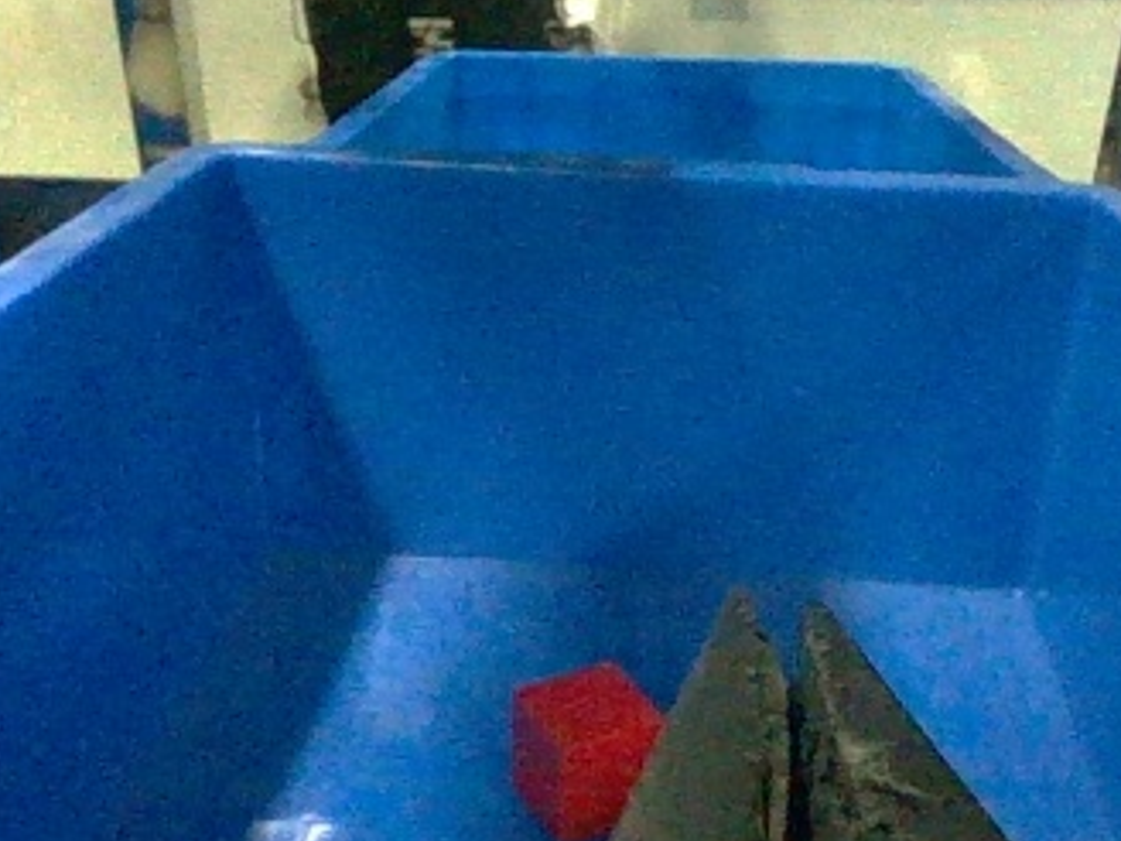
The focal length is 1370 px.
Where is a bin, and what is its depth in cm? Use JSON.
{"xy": [466, 104], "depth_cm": 92.2}
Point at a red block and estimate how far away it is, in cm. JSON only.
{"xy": [589, 726], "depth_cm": 41.4}
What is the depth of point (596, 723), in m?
0.416
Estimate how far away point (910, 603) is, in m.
0.546
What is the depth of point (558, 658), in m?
0.507
